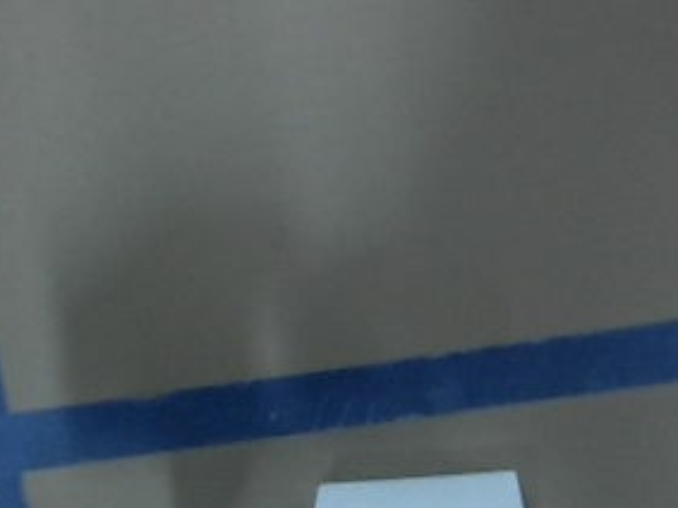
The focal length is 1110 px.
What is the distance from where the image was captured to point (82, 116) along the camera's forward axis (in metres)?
0.17

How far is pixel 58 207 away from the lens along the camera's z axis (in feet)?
0.58

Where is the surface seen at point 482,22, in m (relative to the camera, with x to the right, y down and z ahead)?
(0.022, -0.035, 0.168)

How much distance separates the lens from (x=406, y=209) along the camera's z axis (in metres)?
0.17

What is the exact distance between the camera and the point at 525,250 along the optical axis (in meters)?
0.17

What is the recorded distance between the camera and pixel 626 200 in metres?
0.17

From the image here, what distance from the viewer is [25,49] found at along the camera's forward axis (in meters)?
0.17

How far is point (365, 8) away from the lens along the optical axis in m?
0.17

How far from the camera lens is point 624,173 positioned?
6.72 inches

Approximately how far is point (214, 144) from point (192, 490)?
0.188 ft

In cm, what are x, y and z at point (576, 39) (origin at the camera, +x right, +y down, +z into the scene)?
(3.6, -3.2, 16.7)

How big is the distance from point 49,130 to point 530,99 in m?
0.07

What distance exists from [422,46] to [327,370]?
5.3cm

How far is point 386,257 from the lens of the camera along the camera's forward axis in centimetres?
17.5

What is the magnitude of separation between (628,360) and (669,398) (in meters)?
0.01

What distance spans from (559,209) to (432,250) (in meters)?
0.02

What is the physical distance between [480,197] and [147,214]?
2.07 inches

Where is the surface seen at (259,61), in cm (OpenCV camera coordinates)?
(-1.2, -3.0, 17.0)
